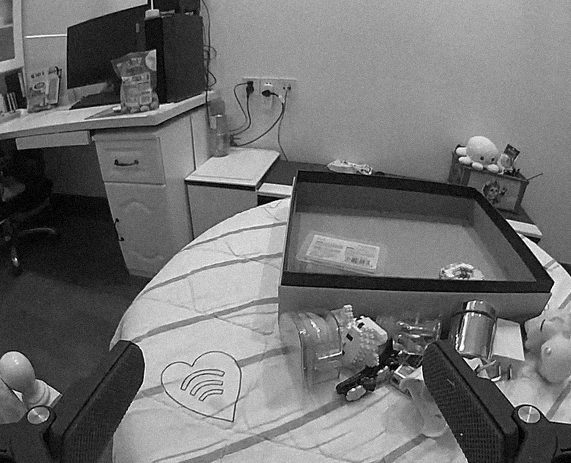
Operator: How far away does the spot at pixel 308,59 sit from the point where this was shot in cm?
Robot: The camera is 133.5 centimeters from the spot at pixel 308,59.
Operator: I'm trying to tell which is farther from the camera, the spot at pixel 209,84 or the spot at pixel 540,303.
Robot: the spot at pixel 209,84
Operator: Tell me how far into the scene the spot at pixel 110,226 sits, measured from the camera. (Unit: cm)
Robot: Roughly 179.3 centimeters.
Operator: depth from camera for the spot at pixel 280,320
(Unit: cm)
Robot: Roughly 28.7 centimeters from the viewpoint.
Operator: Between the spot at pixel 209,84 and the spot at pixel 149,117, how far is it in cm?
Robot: Best guess: 54.2 centimeters.
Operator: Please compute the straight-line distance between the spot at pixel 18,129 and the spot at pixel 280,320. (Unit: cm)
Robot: Roughly 162.9 centimeters.
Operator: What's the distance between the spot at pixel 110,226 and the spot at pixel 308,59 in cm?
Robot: My estimate is 141.0 centimeters.
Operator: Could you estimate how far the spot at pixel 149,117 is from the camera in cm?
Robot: Its depth is about 103.2 centimeters.
